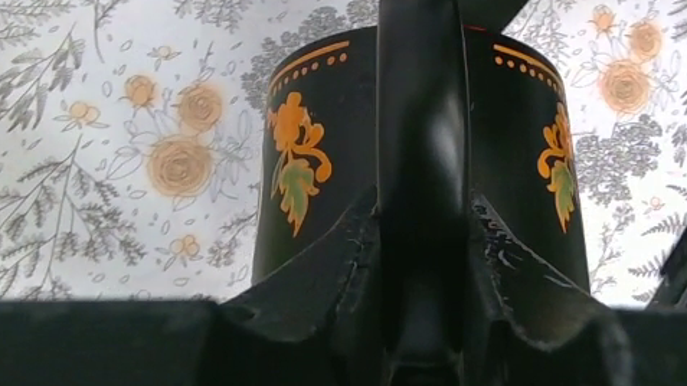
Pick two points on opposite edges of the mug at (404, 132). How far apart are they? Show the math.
Actual size: about 9.0 cm
Opposite edges: (267, 130), (569, 136)
Size in pixels = sqrt((569 - 267)^2 + (136 - 130)^2) = 302 px
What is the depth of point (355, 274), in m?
0.091
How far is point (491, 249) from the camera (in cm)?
10.1
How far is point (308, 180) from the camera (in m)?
0.159
